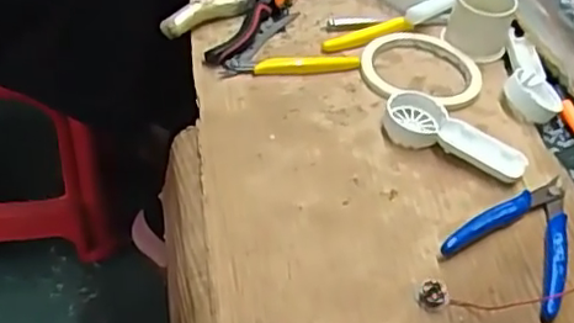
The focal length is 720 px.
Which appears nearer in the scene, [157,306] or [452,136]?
[452,136]

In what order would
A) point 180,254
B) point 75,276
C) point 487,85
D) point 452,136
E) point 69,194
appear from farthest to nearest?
point 75,276 → point 69,194 → point 487,85 → point 452,136 → point 180,254

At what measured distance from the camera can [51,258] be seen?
1.252m

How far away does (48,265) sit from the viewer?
1.252 m

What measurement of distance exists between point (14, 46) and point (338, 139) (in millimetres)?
473

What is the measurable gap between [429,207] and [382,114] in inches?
3.74

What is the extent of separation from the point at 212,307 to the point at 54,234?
0.788 metres

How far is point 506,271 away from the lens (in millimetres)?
495

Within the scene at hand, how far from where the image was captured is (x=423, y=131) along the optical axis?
1.858 feet

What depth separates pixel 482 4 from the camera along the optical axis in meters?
0.620

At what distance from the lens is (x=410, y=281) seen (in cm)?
47.8

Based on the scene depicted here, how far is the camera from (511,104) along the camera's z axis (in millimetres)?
600

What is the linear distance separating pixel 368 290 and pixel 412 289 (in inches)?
1.12

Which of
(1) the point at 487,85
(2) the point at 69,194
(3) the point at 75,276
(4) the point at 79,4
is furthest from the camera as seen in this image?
(3) the point at 75,276

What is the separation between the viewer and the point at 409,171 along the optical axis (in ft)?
1.801

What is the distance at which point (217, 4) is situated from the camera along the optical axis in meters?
0.626

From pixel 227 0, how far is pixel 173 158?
16.4 centimetres

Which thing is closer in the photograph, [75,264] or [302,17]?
[302,17]

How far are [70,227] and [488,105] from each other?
0.775 m

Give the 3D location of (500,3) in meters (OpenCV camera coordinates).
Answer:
(0.182, -0.135, 0.617)

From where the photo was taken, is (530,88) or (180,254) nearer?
(180,254)

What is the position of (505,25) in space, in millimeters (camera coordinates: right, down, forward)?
(187, -117, 622)

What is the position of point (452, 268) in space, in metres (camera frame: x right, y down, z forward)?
(0.111, 0.071, 0.491)
